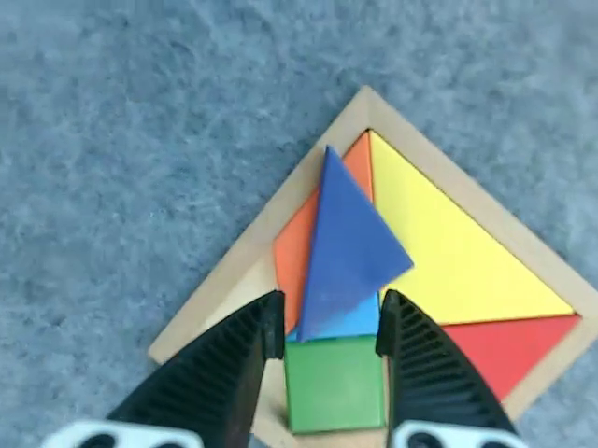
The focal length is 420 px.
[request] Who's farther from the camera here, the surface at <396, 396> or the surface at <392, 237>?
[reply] the surface at <392, 237>
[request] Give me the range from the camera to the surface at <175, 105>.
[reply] 16 cm
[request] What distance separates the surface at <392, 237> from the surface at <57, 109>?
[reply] 14 cm
